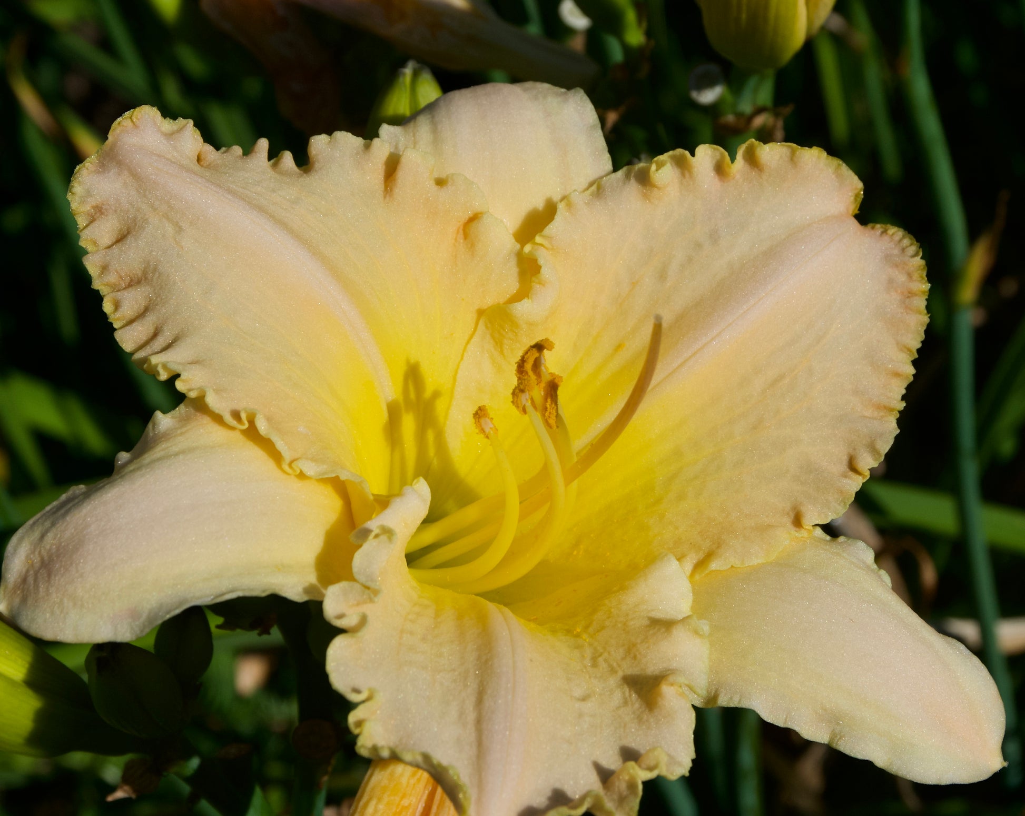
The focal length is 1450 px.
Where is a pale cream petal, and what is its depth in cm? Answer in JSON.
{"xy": [727, 351], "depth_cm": 18.8}
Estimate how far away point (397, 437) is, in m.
0.196
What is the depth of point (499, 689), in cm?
16.0
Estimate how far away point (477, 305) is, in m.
0.190
